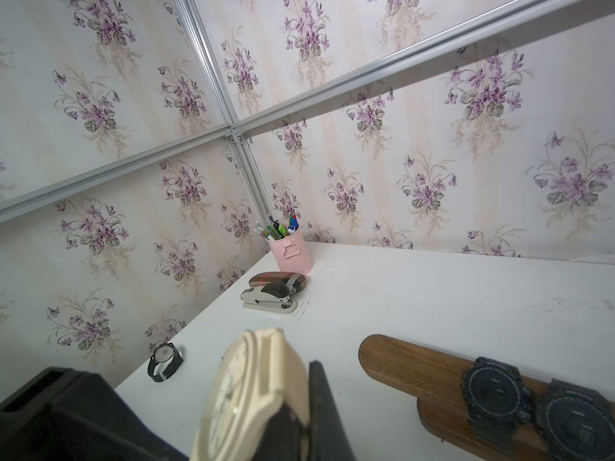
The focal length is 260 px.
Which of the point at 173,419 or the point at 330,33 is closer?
the point at 173,419

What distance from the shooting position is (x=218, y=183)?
2.611 ft

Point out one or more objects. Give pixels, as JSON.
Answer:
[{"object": "watch", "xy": [245, 399]}]

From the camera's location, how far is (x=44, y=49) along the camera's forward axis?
0.50 meters

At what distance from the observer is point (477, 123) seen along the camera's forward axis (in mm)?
483

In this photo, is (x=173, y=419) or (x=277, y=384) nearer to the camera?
(x=277, y=384)

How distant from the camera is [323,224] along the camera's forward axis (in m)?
0.81

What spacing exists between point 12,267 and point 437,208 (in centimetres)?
86.6

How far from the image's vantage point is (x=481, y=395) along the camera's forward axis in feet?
0.80

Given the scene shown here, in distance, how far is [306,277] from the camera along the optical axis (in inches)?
26.64

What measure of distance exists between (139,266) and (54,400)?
604mm

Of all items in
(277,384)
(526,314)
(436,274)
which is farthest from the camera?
(436,274)

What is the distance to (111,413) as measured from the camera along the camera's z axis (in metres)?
0.12

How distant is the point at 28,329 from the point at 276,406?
2.323 feet

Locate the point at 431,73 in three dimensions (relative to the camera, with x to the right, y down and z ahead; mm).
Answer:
(231, -275, 489)

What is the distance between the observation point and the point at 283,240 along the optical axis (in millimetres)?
631

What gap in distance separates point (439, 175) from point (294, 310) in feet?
1.36

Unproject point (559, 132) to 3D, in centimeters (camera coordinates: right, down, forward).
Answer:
(40.7, -14.8, 42.7)
